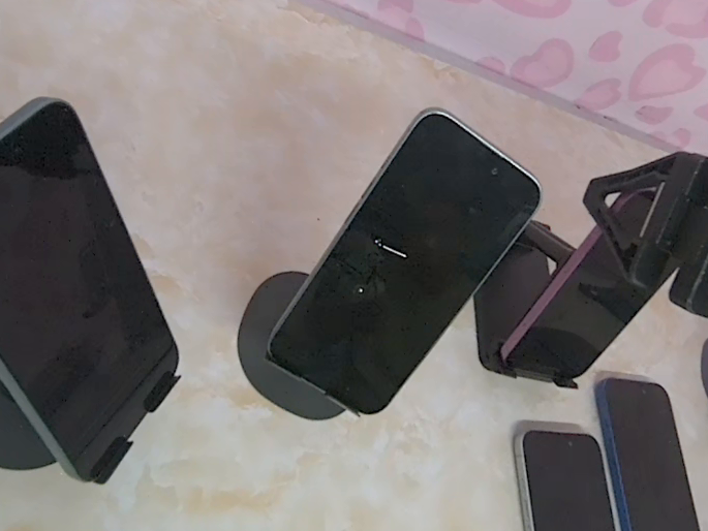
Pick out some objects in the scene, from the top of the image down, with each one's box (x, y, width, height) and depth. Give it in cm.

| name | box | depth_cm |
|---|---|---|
| black smartphone | [267, 111, 274, 303] | 32.4 |
| black phone stand | [237, 272, 107, 148] | 41.5 |

